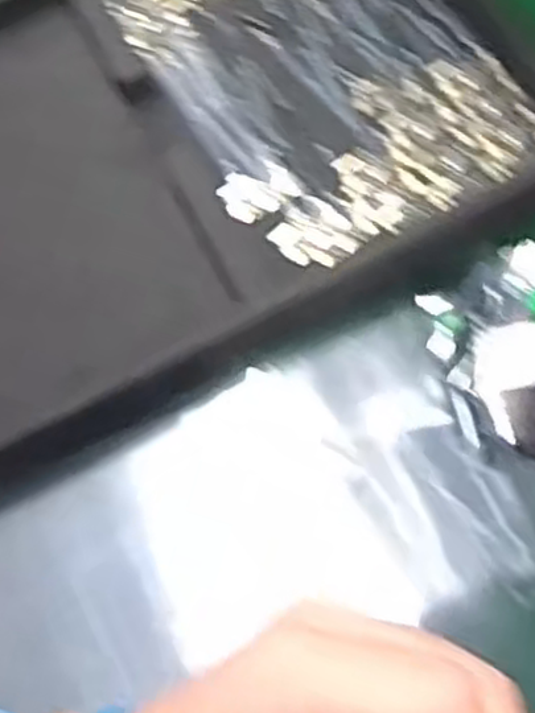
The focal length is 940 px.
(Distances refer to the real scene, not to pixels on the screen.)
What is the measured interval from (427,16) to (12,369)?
0.321m

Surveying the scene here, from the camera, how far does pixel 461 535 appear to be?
456 mm

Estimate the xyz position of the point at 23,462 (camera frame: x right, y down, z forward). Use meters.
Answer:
(-0.120, 0.050, 0.473)

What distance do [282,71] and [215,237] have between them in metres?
0.117

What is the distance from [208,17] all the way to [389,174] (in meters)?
0.167

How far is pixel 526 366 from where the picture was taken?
1.557ft

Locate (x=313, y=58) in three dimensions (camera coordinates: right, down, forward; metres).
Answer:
(0.028, -0.182, 0.553)

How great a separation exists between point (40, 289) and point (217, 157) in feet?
0.408

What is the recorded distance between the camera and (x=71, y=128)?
0.551 metres

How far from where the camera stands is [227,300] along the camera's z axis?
503 mm

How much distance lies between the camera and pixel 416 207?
511 millimetres

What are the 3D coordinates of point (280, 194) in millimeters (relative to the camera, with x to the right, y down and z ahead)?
(7, -91, 517)

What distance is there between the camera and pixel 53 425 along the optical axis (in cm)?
46.8

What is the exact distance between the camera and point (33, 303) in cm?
51.7

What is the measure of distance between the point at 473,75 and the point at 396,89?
0.045 metres

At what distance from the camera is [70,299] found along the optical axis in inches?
20.37

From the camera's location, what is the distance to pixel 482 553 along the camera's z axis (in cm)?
45.1

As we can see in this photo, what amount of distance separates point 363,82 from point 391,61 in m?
0.022
